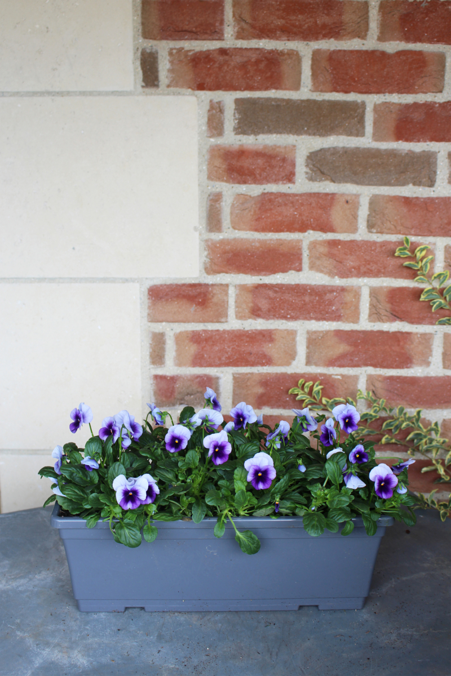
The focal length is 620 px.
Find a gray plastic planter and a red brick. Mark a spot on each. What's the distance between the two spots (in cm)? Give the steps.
Gray plastic planter: pixel (219, 566), depth ≈ 85.0 cm
Red brick: pixel (235, 69), depth ≈ 103.3 cm
Gap in the image plane ≈ 76.3 cm
Depth gap = 103.3 - 85.0 = 18.3 cm
Straight-line distance = √(gap in the image plane² + depth gap²) = √(76.3² + 18.3²) = 78.5 cm
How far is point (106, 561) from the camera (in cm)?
84.6
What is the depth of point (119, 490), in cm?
79.3
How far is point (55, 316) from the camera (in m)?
1.101
